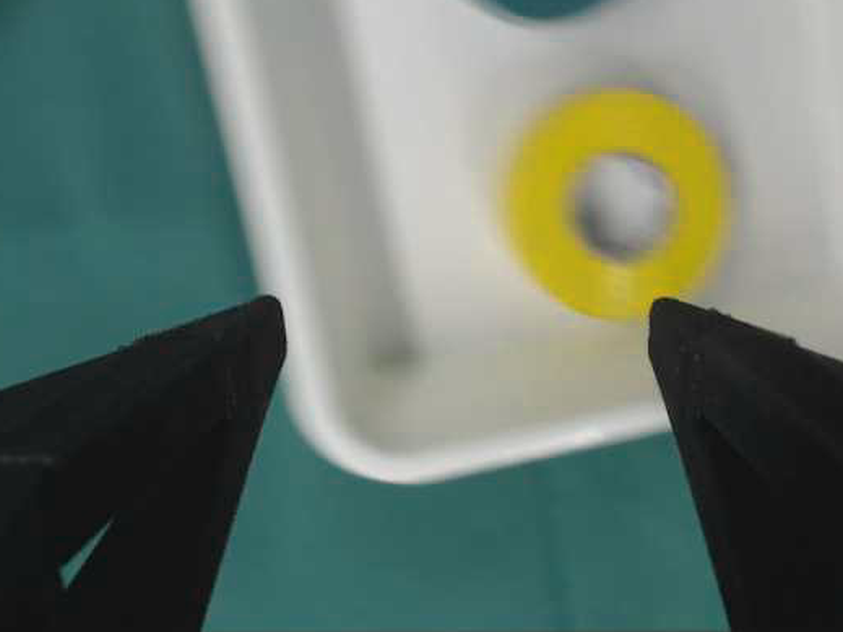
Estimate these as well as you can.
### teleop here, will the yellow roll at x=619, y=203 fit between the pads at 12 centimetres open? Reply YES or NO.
YES

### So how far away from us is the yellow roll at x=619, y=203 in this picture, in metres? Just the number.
0.349

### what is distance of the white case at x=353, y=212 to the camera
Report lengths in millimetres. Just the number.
339

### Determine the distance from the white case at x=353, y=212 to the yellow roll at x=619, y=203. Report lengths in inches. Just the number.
3.4

